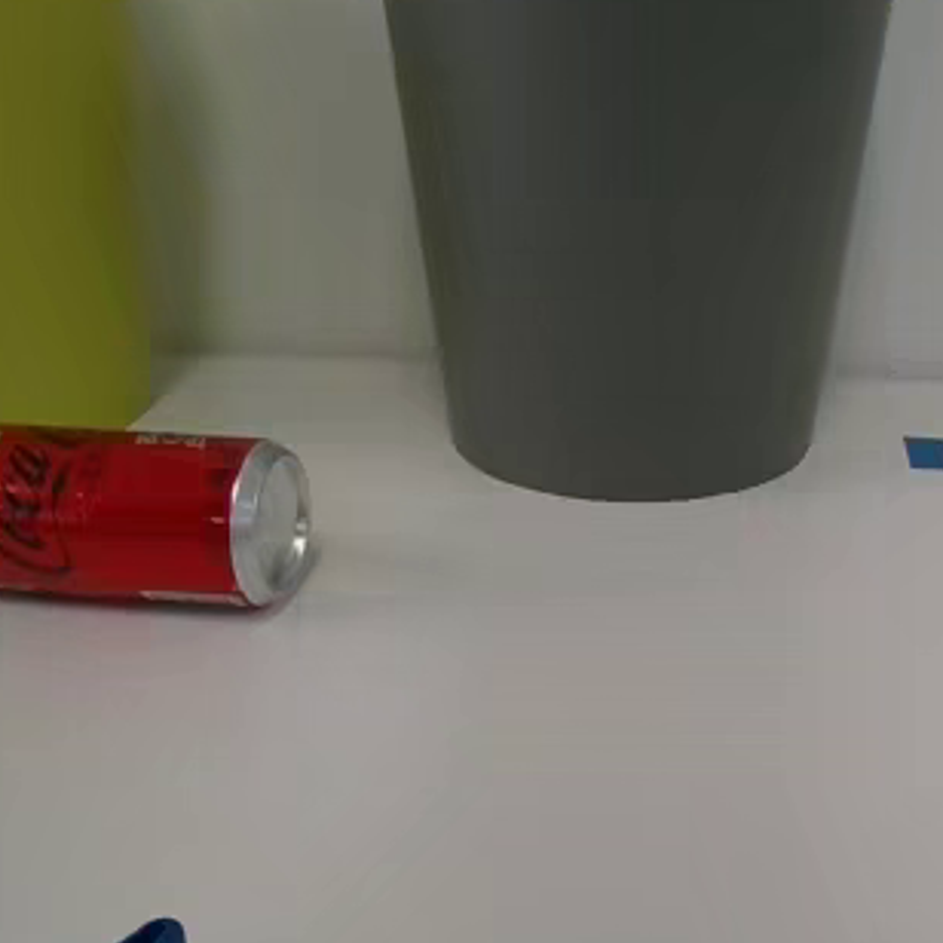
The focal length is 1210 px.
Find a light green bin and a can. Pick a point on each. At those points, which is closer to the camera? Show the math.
Light green bin: pixel (13, 133), depth ≈ 43.6 cm
Can: pixel (117, 518), depth ≈ 35.6 cm
Compare the depths: 35.6 < 43.6
Closer to the camera: can
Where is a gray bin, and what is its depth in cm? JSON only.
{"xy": [644, 151], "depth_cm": 39.8}
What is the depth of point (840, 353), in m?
0.616
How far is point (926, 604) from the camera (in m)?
0.398
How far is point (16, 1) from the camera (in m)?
0.419
